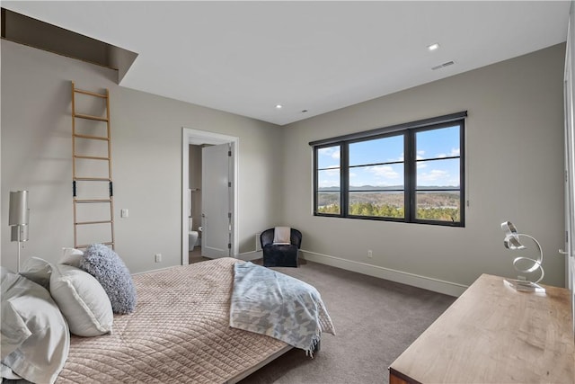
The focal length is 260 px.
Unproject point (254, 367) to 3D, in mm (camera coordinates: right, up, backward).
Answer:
(-225, -1205, -1796)

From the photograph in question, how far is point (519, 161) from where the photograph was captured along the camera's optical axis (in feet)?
9.36

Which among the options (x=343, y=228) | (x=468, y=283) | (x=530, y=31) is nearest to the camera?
(x=530, y=31)

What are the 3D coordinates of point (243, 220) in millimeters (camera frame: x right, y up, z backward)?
(-849, -549, -4988)

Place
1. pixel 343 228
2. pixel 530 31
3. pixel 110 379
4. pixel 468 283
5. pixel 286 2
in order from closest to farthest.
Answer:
1. pixel 110 379
2. pixel 286 2
3. pixel 530 31
4. pixel 468 283
5. pixel 343 228

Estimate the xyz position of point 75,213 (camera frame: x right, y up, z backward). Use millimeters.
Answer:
(-2633, -268, -3250)

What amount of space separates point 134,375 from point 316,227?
3925mm

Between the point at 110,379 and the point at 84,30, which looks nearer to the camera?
the point at 110,379

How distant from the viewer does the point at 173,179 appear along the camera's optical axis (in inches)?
163

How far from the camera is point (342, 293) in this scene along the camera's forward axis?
3398mm

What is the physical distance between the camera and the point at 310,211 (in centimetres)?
511

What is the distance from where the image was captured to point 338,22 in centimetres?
225

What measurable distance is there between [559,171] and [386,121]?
202 cm

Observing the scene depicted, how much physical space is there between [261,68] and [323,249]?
324 centimetres

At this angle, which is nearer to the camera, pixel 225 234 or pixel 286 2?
pixel 286 2

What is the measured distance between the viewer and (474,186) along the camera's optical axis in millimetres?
3166

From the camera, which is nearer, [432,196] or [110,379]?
[110,379]

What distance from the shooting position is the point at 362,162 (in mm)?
4449

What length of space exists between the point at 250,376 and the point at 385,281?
2.60 metres

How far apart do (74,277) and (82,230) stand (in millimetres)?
2352

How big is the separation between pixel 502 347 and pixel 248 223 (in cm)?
431

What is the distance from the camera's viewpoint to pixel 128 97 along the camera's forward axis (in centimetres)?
367

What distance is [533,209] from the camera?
278cm
